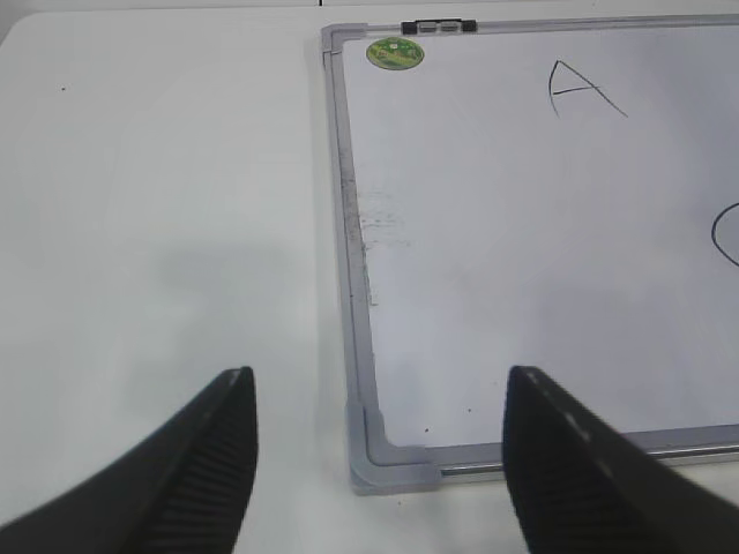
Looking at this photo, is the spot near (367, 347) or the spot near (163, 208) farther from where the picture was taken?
Of the spot near (367, 347) and the spot near (163, 208), the more remote from the camera is the spot near (163, 208).
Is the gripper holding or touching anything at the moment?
No, the gripper doesn't appear to be holding anything.
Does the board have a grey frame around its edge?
Yes, it's grey.
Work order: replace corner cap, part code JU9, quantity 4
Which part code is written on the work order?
JU9
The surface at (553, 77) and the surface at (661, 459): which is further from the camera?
Depth comparison of the surface at (553, 77) and the surface at (661, 459): the farther is the surface at (553, 77).
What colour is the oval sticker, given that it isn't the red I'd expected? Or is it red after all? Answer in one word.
Green
